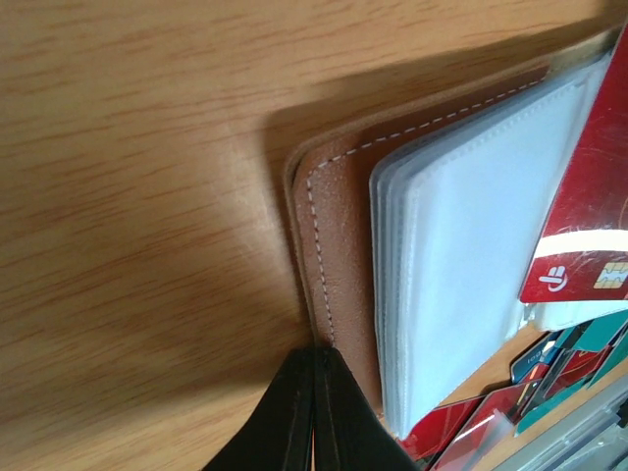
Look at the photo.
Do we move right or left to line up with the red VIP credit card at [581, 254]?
right
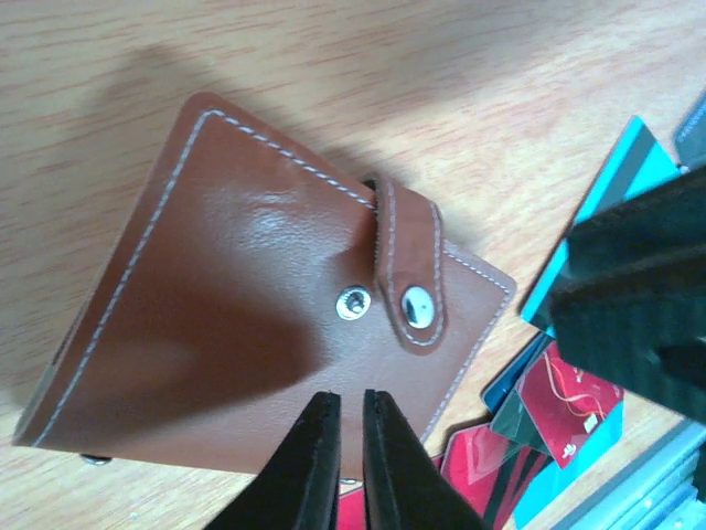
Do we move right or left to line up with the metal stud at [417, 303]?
right
